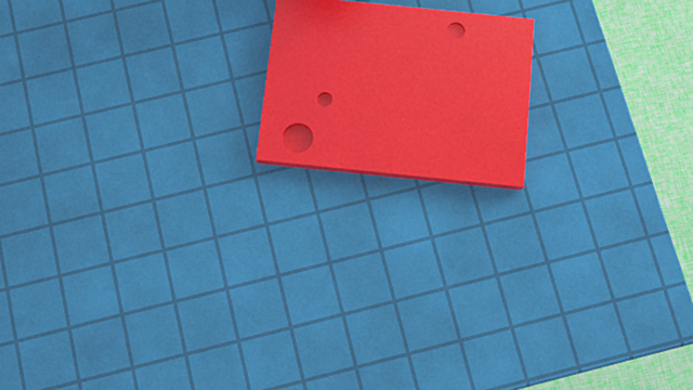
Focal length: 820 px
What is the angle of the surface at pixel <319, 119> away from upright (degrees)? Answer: 90°
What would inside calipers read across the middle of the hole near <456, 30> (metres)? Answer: 0.015m
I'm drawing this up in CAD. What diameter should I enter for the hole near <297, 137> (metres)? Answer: 0.025m
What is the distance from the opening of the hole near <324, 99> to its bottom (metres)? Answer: 0.005m
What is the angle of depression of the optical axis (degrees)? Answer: 79°
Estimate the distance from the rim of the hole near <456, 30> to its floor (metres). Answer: 0.004m
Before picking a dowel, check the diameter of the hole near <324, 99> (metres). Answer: 0.012m
